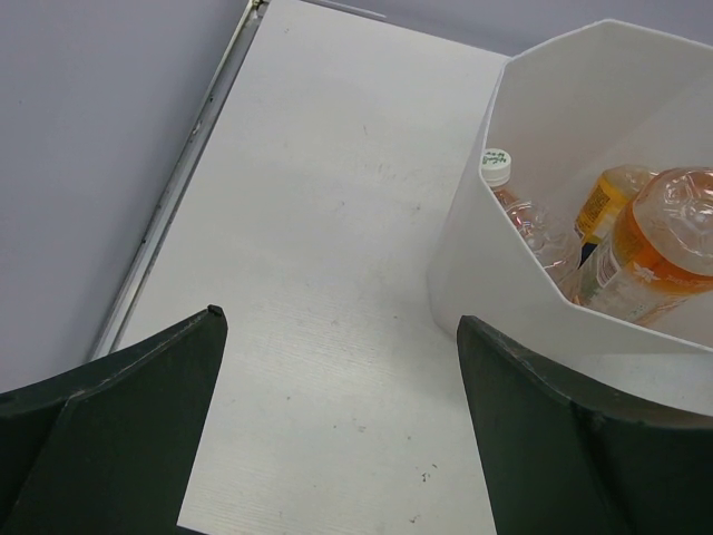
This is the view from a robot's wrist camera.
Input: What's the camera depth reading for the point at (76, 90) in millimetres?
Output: 397 millimetres
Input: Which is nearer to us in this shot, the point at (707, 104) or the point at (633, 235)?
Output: The point at (633, 235)
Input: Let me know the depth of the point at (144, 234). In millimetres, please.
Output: 555 millimetres
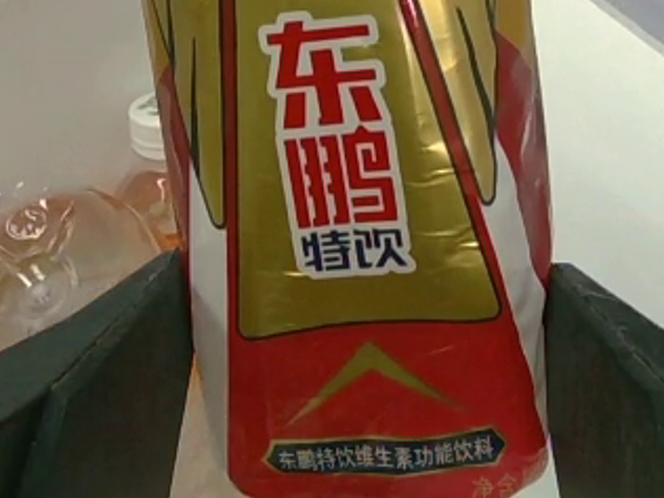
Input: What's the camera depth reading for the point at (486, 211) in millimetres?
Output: 114 millimetres
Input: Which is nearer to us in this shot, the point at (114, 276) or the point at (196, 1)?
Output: The point at (196, 1)
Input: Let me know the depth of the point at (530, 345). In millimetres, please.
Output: 121 millimetres
